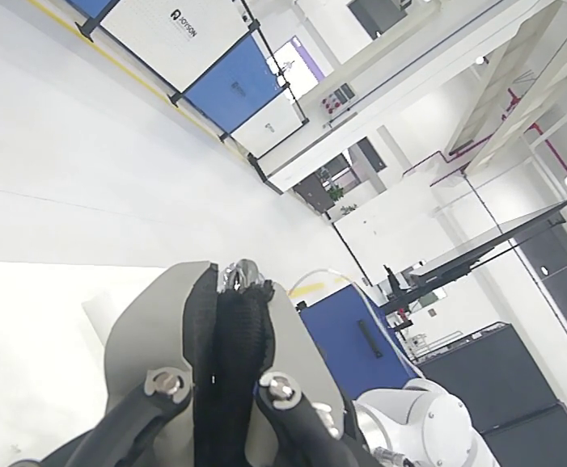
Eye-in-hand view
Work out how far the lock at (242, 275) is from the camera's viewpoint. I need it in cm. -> 12.3cm
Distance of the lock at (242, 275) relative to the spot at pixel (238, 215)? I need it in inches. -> 147.7in
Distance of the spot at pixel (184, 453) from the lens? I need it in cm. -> 8.5cm
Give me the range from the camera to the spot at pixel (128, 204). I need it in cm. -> 205.4cm
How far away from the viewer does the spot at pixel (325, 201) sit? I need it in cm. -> 691.3cm
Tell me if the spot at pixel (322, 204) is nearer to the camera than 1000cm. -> yes
